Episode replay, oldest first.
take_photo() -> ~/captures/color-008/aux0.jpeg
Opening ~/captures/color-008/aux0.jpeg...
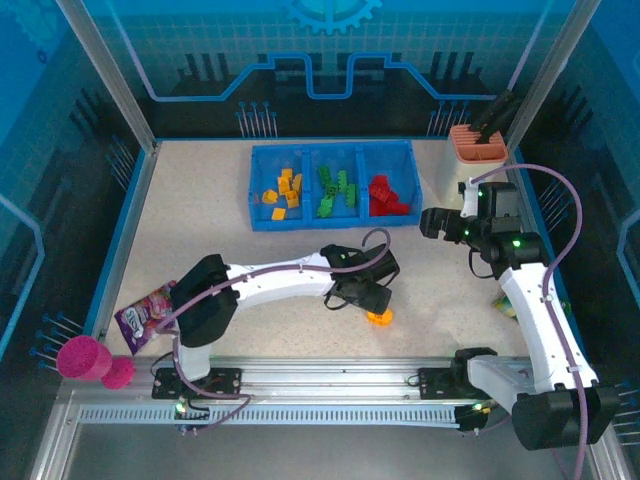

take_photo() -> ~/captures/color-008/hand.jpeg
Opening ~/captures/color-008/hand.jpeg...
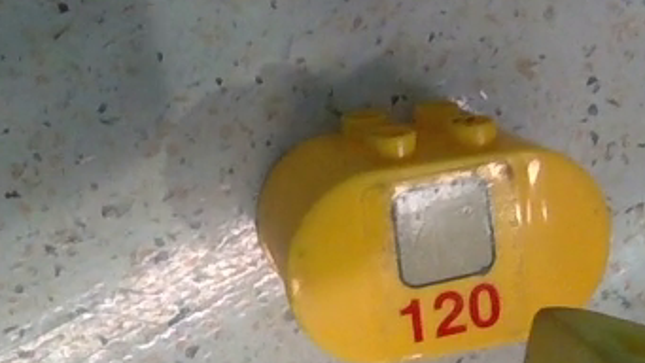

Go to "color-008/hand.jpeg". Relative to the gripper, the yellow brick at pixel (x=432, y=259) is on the right.
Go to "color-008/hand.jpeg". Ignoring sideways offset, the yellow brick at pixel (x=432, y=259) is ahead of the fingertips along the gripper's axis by 0.038 m.
